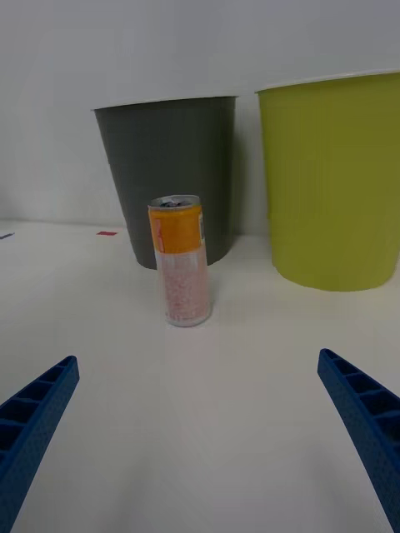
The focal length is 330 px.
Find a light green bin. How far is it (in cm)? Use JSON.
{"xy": [332, 169], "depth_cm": 32.4}
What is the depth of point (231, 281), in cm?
43.9
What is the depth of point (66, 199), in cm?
73.7
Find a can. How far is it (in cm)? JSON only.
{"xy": [177, 230], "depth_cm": 30.5}
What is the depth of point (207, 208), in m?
0.450
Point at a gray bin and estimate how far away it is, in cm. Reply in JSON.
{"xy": [143, 152], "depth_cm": 39.6}
